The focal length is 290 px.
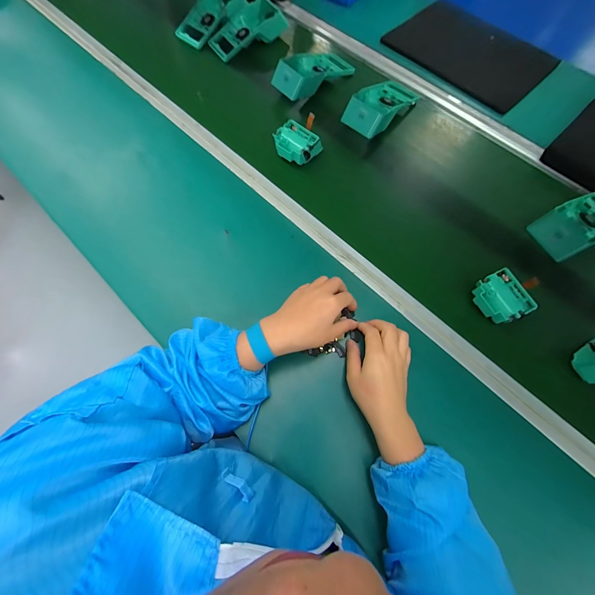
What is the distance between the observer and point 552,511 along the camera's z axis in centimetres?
40.1

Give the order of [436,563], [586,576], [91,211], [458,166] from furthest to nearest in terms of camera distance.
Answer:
[458,166] > [91,211] > [586,576] > [436,563]

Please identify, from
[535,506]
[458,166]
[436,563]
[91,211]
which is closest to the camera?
[436,563]

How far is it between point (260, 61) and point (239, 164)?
1.081 feet

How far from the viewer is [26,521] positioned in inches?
5.87

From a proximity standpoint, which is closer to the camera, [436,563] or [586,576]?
[436,563]

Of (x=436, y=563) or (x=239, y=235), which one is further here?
(x=239, y=235)

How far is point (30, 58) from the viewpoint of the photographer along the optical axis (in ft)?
2.170

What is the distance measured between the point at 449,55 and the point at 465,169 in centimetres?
31.1

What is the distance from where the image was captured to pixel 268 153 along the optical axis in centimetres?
68.6

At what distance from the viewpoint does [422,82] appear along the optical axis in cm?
64.0

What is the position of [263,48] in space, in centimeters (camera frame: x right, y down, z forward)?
(-8.2, -59.3, 68.5)

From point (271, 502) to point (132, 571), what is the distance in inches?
6.30

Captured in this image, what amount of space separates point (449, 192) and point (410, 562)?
22.27 inches

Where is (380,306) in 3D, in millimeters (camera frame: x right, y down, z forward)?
(134, 14, 464)

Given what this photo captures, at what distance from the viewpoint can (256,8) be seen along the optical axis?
67.9 cm

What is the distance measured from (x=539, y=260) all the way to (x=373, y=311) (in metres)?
0.273

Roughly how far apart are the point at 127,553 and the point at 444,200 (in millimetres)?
627

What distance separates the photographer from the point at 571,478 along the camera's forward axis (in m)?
0.396

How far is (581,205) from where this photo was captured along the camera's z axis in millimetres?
493

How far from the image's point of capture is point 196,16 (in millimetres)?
695

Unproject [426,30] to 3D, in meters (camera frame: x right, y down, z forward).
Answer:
(0.294, -0.608, 0.654)

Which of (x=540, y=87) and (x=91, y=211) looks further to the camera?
(x=540, y=87)
